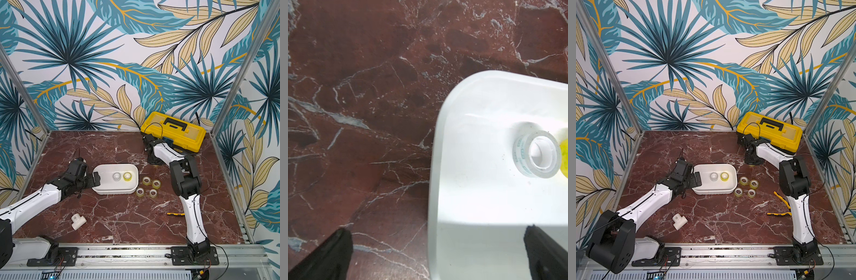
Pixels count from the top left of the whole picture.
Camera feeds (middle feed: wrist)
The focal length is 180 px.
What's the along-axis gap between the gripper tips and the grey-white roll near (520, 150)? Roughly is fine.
about 11cm

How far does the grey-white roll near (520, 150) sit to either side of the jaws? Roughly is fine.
9cm right

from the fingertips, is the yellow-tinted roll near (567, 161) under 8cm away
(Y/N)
N

